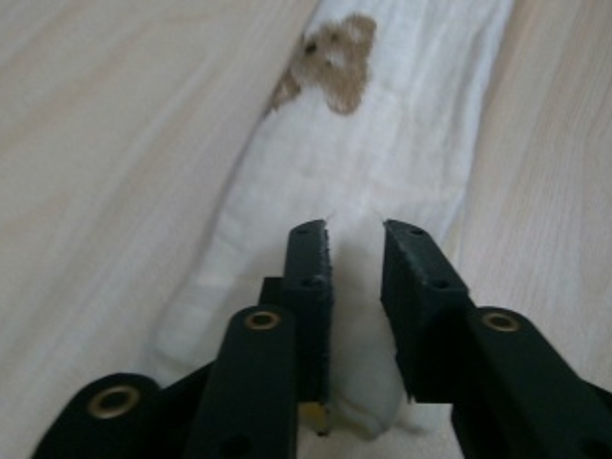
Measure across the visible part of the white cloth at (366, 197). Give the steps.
True span ≈ 7.3 cm
Endpoints: (243, 156), (455, 228)
Apparent span = √((455 - 243)² + (228 - 156)²) = 224 px
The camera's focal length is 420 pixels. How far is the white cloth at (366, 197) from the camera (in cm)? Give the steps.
Distance from the camera = focal length × true span / apparent span = 420 × 7.3 / 224 = 13.7 cm
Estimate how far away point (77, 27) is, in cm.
15.8
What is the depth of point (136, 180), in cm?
13.9
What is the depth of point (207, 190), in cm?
14.0
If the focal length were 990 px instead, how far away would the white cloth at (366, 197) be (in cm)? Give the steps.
Distance from the camera = focal length × true span / apparent span = 990 × 7.3 / 224 = 32.3 cm
